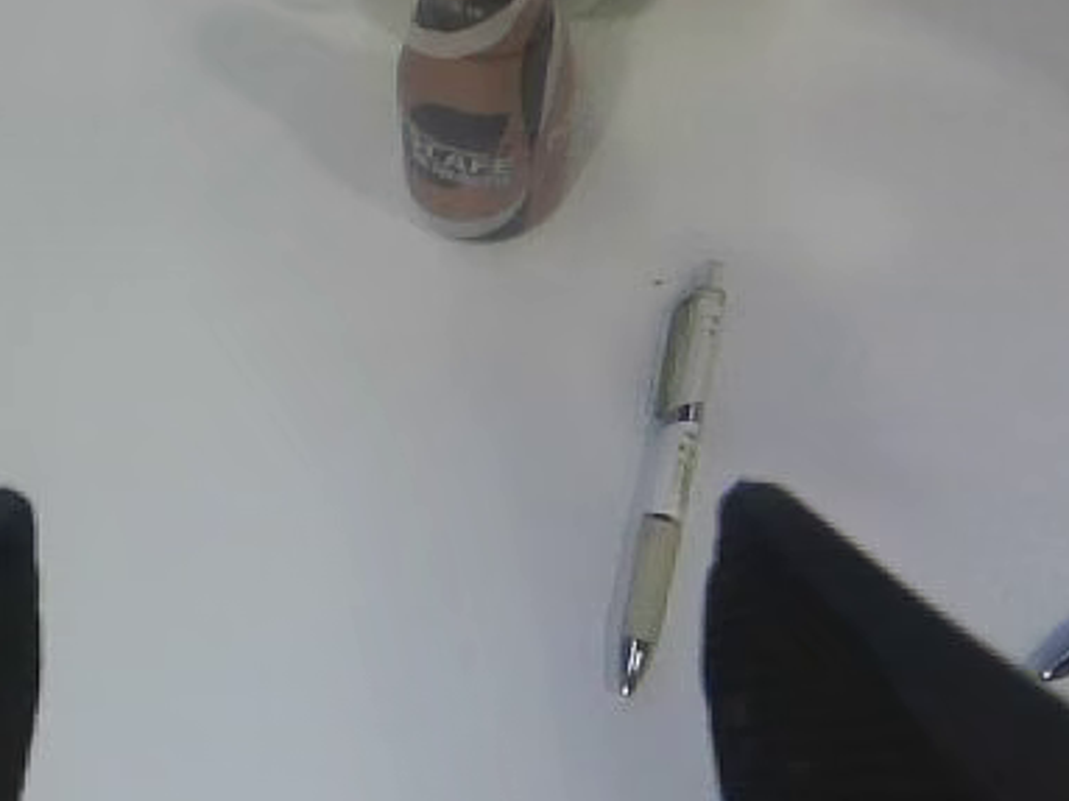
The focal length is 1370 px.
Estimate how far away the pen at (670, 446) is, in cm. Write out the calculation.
True span ~ 14.6 cm
Edge pixels: (626, 696), (703, 268)
Apparent span = sqrt((703 - 626)**2 + (696 - 268)**2) = 435 px
Depth = focal length * true span / apparent span = 1370 * 14.6 / 435 = 46.0 cm
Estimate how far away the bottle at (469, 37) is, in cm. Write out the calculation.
True span ~ 4.6 cm
Edge pixels: (408, 37), (565, 37)
Apparent span = 565 - 408 = 157 px
Depth = focal length * true span / apparent span = 1370 * 4.6 / 157 = 40.1 cm
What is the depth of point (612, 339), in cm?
46.8
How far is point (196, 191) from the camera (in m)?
0.509
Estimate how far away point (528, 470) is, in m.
0.449
